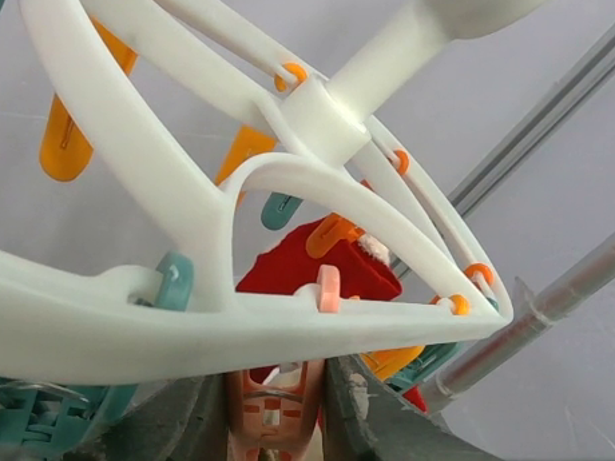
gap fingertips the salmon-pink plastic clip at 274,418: 1.0 inches
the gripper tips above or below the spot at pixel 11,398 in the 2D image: above
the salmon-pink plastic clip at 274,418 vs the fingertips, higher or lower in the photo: lower
